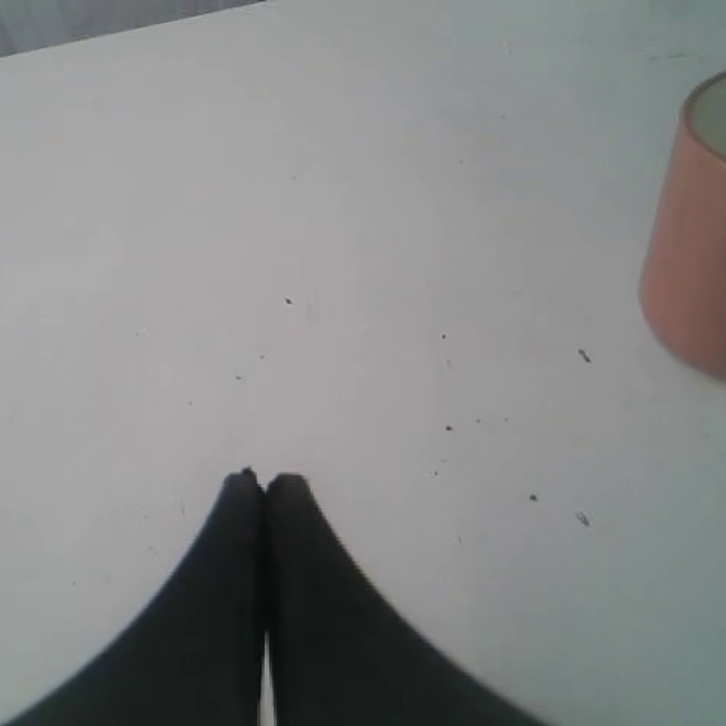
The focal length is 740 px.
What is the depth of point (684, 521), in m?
0.23
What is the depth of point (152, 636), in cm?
7.3
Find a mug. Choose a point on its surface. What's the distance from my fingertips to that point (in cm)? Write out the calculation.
Where the fingertips would meet: at (264, 527), depth ~ 12.0 cm
Mug: at (699, 280), depth ~ 25.3 cm
Forward = object depth - fingertip depth = 25.3 - 12.0 = 13.3 cm
Right of the fingertips ~ 14.8 cm
Down from the fingertips ~ -4.8 cm
Straight-line distance = sqrt(forward**2 + right**2 + down**2) = sqrt(13.3**2 + 14.8**2 + (-4.8)**2) = 20.5 cm
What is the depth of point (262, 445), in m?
0.29
